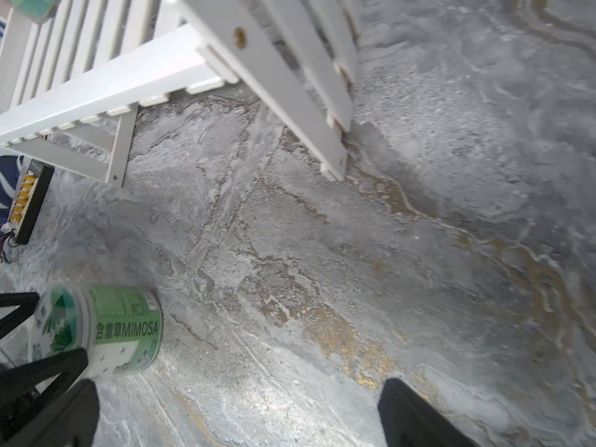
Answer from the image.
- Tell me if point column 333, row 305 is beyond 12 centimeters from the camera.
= Yes
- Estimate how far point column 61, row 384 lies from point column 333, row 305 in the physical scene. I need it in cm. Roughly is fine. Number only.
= 20
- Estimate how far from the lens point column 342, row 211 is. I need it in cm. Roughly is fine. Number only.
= 23
